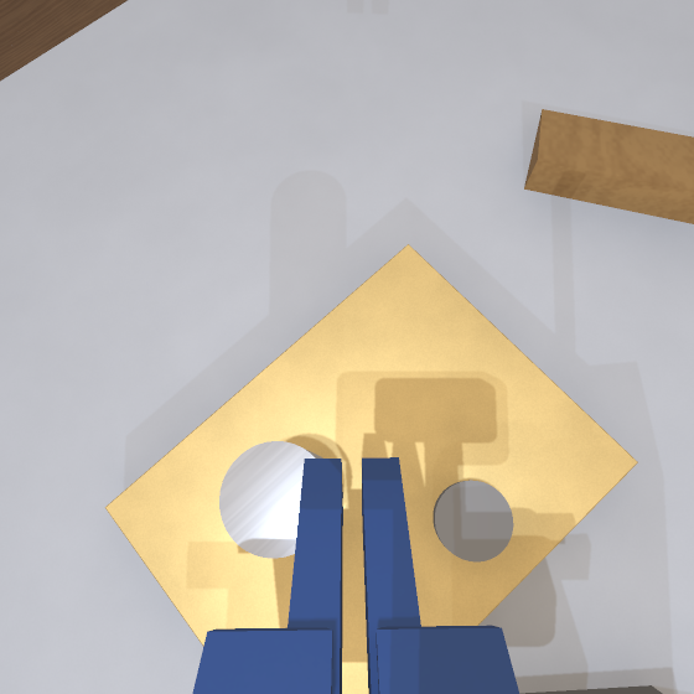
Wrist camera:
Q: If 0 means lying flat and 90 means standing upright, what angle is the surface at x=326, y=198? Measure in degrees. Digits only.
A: 0
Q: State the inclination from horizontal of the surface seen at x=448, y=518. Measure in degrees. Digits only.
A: 0
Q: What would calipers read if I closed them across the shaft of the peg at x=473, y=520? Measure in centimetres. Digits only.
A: 3
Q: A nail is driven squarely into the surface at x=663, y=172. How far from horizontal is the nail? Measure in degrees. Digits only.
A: 64
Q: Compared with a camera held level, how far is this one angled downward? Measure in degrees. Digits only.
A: 74
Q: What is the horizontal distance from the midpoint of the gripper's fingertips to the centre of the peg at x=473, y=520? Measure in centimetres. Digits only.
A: 4
